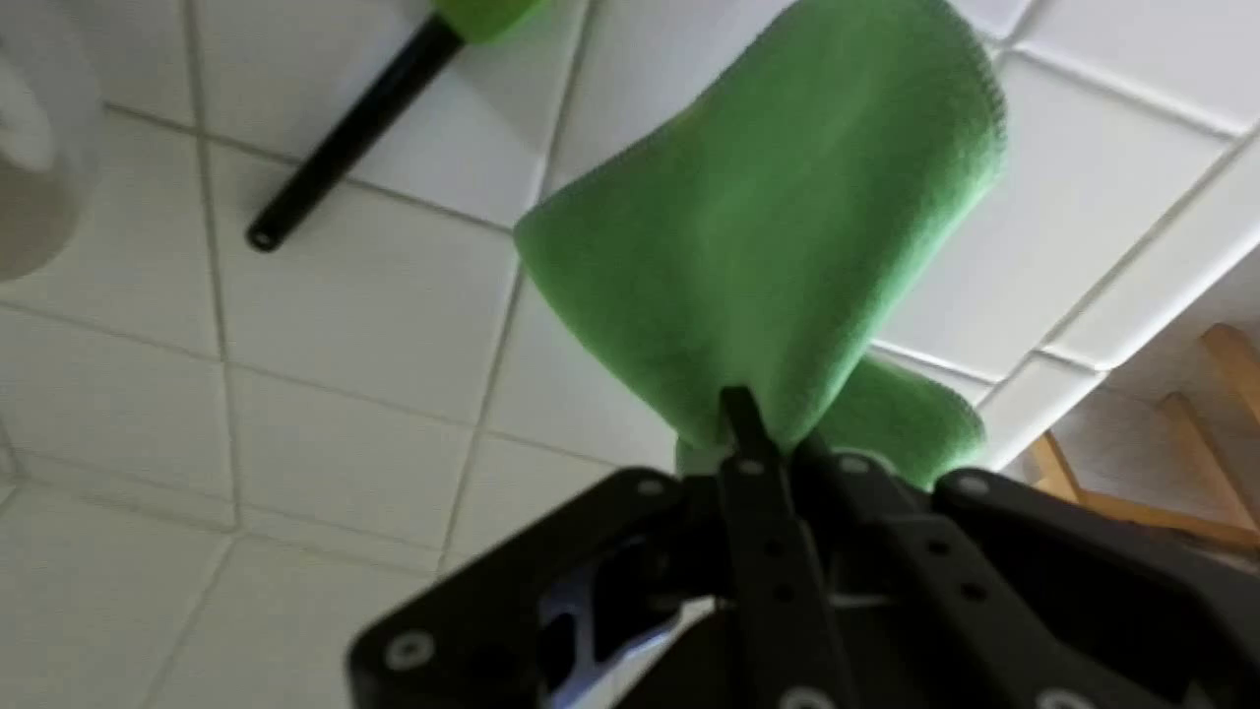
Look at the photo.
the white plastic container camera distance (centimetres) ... 16.6
